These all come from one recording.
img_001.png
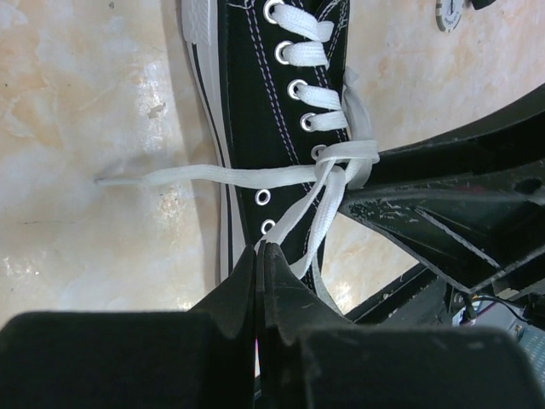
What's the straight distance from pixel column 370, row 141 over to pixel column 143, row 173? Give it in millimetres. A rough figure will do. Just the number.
111

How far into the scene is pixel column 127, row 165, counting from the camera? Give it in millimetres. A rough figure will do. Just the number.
166

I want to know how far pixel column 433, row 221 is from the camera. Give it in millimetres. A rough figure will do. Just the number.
178

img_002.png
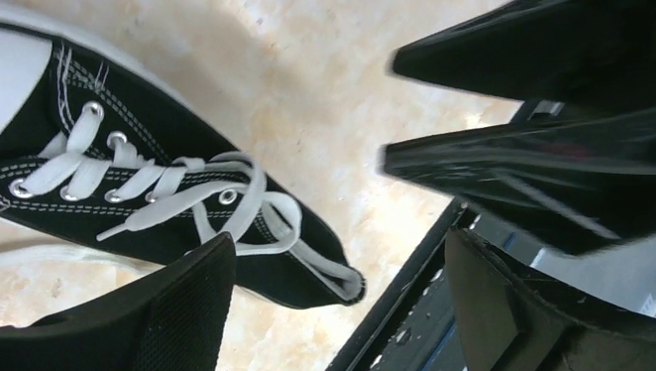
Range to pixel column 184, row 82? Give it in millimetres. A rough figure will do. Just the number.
240

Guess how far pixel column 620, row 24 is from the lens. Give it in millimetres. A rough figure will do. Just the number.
131

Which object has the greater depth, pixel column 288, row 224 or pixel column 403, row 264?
pixel column 403, row 264

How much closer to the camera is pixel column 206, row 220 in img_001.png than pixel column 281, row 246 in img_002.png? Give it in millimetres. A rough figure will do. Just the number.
38

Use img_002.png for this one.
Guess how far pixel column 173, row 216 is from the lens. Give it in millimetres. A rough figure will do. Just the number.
215

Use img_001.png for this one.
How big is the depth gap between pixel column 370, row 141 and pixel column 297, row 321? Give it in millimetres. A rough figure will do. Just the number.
109

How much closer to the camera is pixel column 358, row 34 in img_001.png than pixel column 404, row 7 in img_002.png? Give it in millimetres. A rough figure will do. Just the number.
65

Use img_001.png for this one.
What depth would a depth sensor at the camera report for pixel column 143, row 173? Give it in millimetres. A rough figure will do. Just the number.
172

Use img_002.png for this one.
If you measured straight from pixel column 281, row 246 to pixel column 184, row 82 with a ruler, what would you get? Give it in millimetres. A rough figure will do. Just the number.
106

